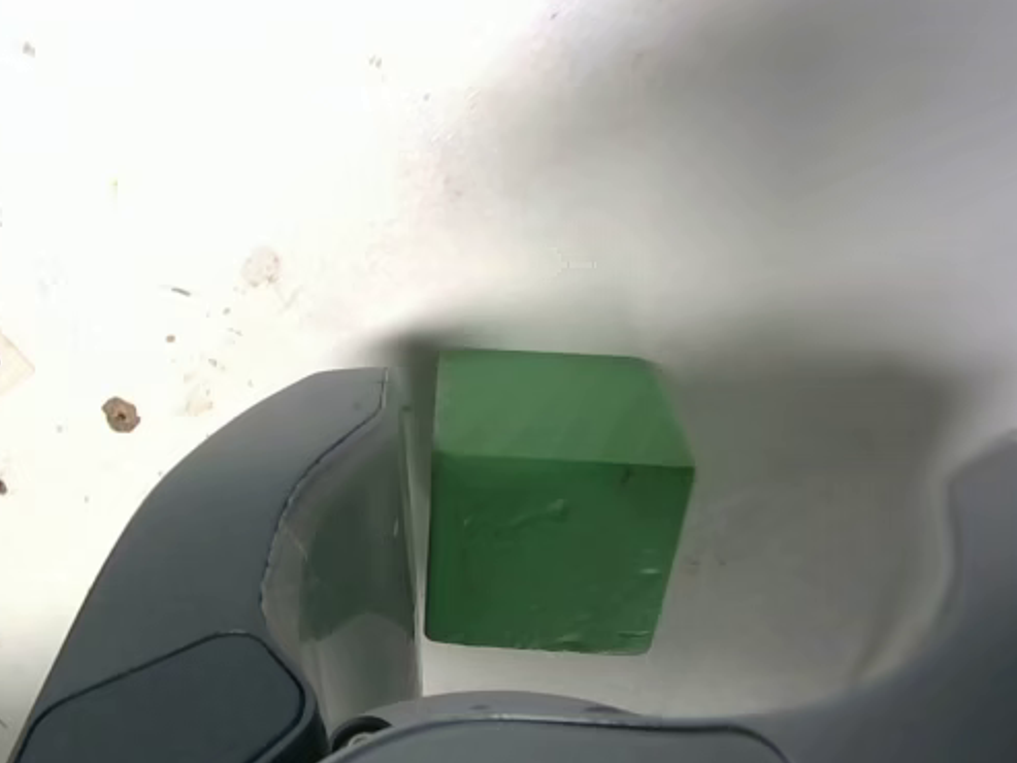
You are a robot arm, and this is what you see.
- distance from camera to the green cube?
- 12.1 cm
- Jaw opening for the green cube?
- 3.8 cm
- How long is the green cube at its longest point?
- 5.4 cm
